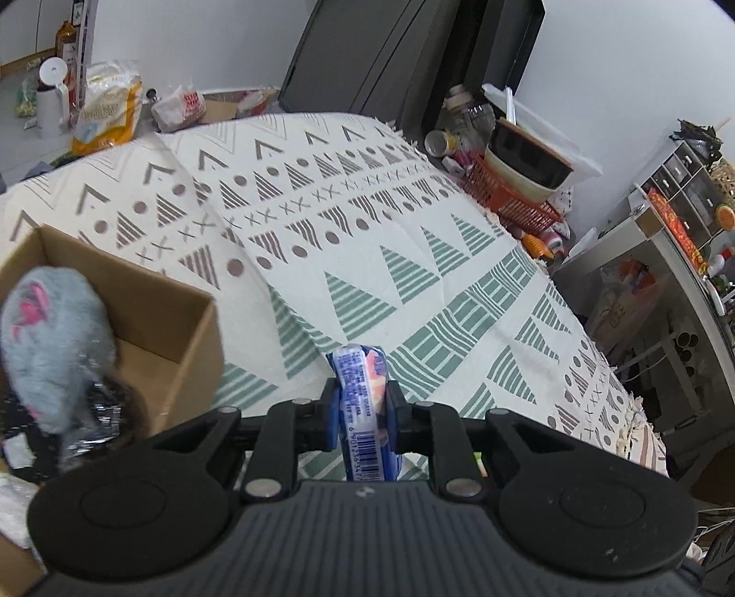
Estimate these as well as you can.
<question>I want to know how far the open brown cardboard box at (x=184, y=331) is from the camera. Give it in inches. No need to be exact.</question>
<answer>8 inches</answer>
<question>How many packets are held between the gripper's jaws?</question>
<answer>There is one packet between the jaws.</answer>
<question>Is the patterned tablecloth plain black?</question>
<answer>No, it isn't.</answer>
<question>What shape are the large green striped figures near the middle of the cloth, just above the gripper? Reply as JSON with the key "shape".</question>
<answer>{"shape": "triangle"}</answer>
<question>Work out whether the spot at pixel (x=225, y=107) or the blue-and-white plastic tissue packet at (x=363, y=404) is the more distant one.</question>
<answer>the spot at pixel (x=225, y=107)</answer>
